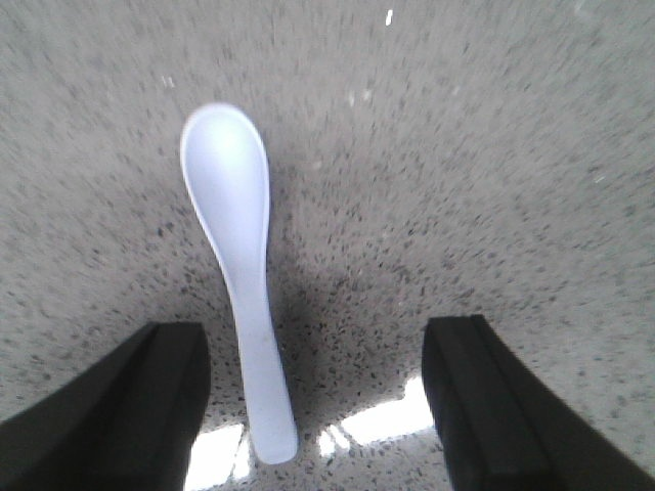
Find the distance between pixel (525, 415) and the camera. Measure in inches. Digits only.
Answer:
3.1
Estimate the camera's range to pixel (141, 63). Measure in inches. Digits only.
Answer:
9.8
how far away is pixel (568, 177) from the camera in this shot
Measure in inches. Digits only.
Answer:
9.7
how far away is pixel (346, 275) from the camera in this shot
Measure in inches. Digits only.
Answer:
9.1
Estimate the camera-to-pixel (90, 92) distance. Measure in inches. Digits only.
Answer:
9.6
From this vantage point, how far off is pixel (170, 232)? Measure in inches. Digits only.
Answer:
9.1
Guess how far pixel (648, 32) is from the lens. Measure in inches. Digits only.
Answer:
10.5
